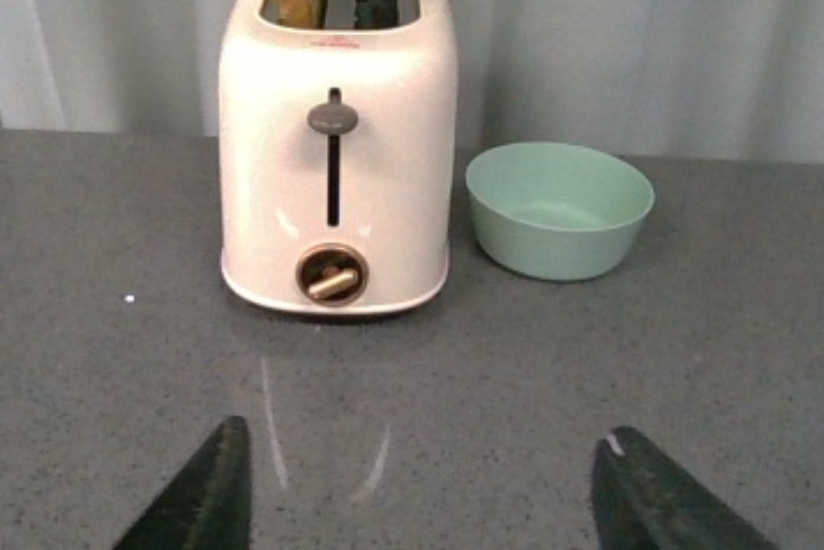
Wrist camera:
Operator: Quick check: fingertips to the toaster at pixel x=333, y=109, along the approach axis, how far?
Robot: Around 0.34 meters forward.
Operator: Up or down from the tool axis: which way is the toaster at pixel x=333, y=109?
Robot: It's down.
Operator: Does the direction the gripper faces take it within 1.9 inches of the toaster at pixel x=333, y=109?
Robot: no
